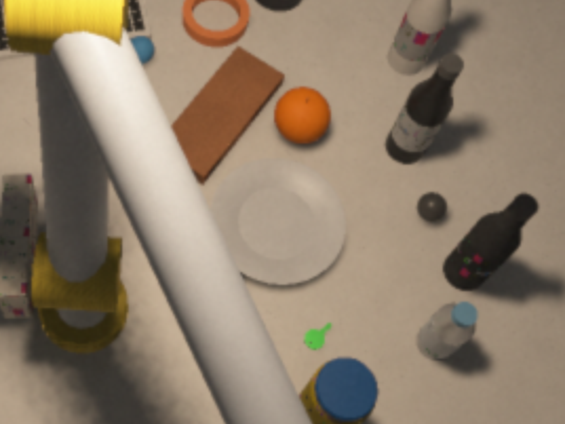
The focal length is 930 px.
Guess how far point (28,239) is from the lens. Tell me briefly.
Point (28,239) appears at a camera distance of 3.8 feet.
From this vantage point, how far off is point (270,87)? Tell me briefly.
Point (270,87) appears at a camera distance of 4.5 feet.
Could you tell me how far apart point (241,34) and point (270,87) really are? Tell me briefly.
The 3D distance between point (241,34) and point (270,87) comes to 0.4 feet.
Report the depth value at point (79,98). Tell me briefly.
Measured from the camera, point (79,98) is 2.5 feet away.
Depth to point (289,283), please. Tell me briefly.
Seen from the camera, point (289,283) lies at a depth of 4.2 feet.
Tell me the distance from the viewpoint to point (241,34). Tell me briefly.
Seen from the camera, point (241,34) lies at a depth of 4.7 feet.
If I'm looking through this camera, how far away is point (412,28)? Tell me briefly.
The depth of point (412,28) is 4.4 feet.
